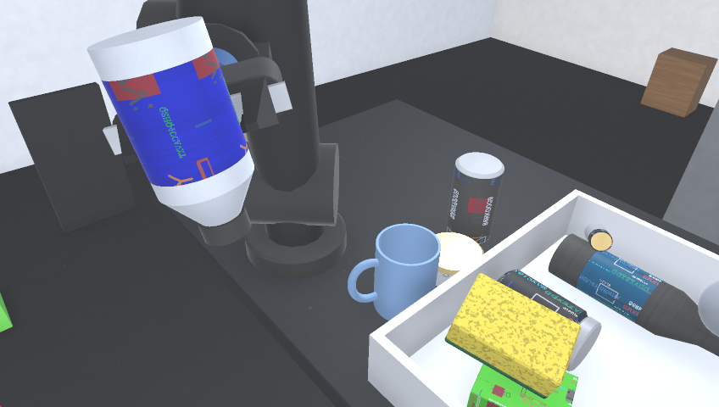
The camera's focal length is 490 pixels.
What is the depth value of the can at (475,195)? Around 66.4 cm.
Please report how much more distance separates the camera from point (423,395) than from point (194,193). Around 19.2 cm.
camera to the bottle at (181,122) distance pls Around 24.4 cm.
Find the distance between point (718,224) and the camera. Around 172.9 cm.
